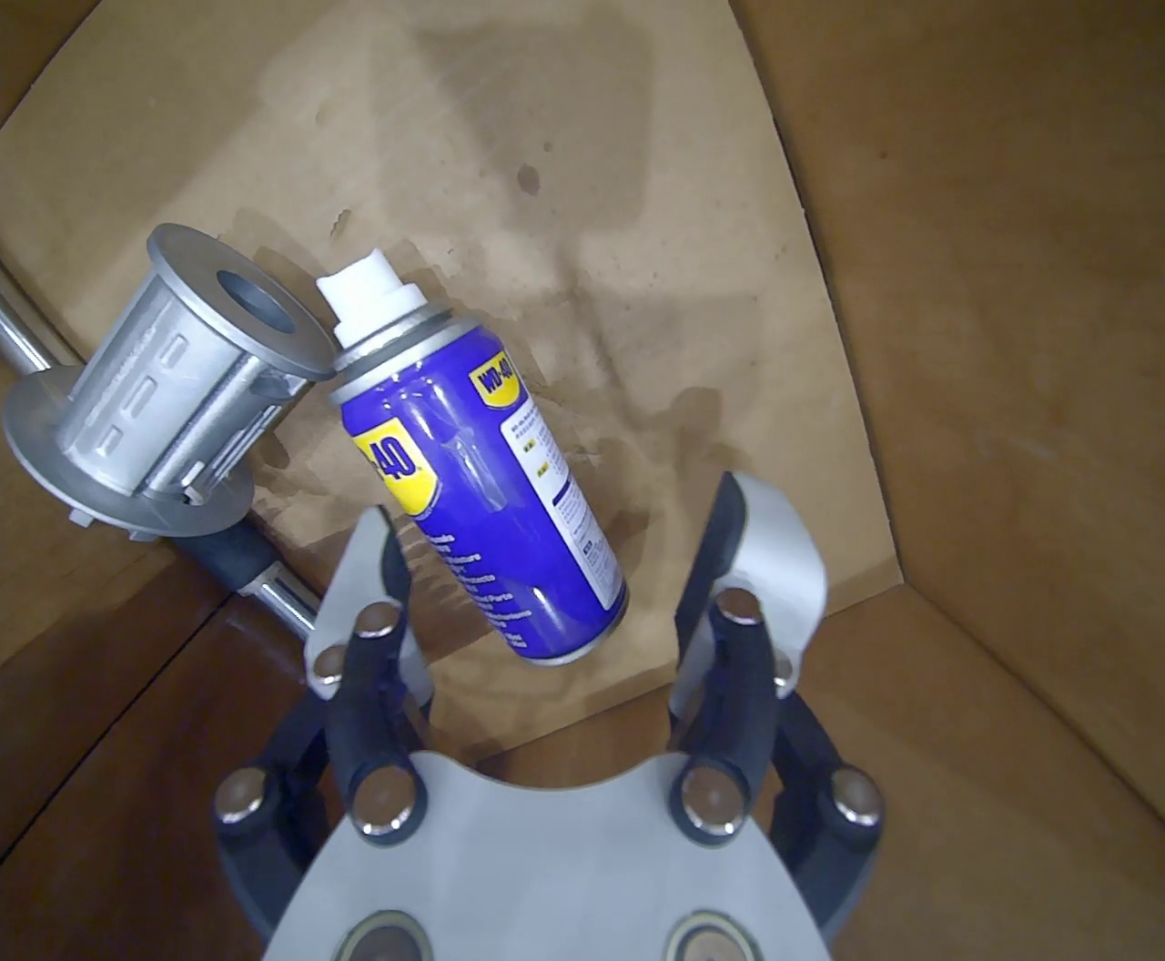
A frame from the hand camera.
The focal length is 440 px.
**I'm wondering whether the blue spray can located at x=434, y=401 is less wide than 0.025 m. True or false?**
false

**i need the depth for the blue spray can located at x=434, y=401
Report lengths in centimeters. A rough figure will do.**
10 cm

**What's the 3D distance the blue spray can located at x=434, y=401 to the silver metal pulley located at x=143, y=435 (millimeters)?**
68 mm

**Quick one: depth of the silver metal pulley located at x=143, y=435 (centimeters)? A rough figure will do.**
10 cm

